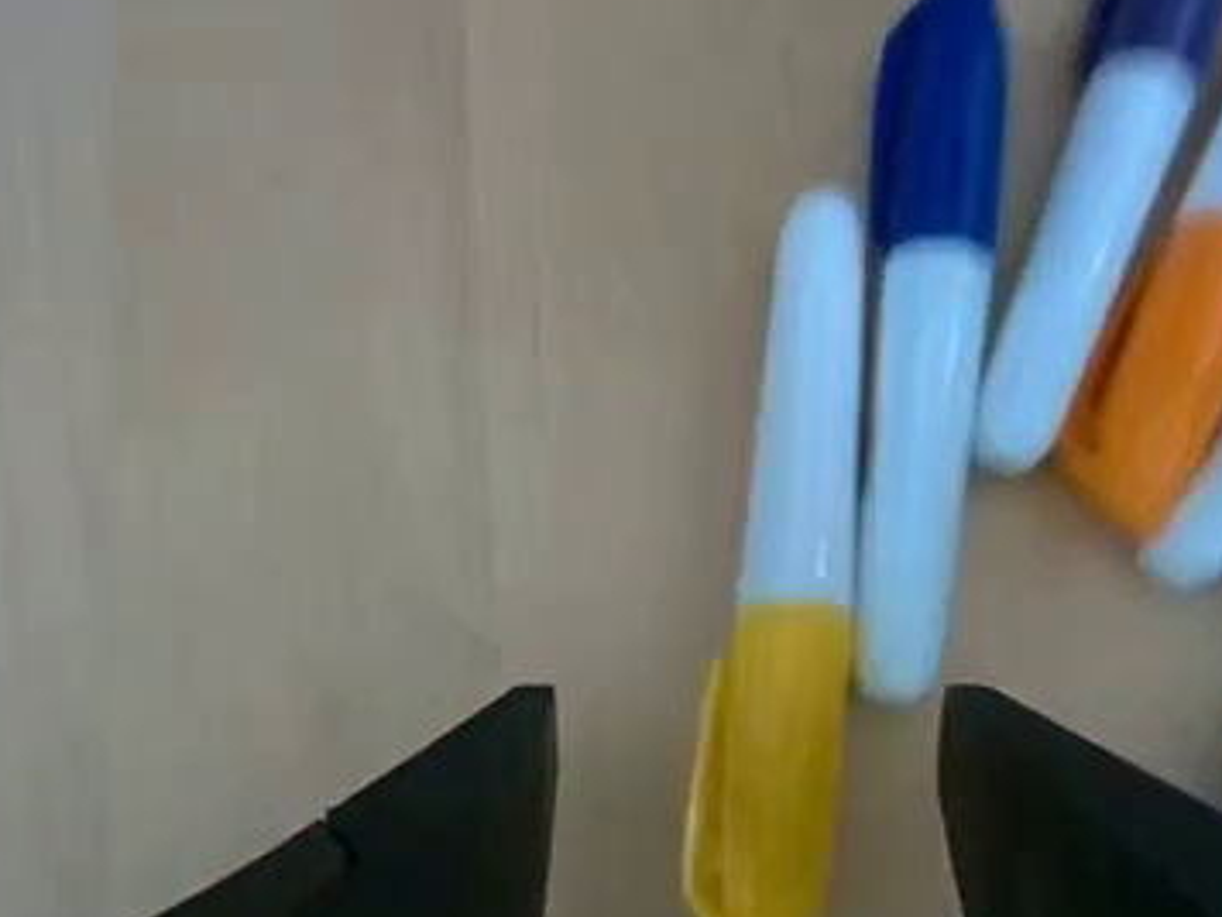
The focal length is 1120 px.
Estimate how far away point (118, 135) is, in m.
0.14
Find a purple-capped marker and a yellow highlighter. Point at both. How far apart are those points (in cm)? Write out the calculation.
Purple-capped marker: pixel (1134, 156), depth ≈ 13.3 cm
Yellow highlighter: pixel (774, 702), depth ≈ 11.7 cm
Offset across the image ≈ 7.8 cm
Depth offset = 13.3 - 11.7 = 1.6 cm
Distance = sqrt(offset across the image^2 + depth offset^2) = sqrt(7.8^2 + 1.6^2) = 8.0 cm
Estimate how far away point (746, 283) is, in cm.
13.9
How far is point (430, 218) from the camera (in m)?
0.14
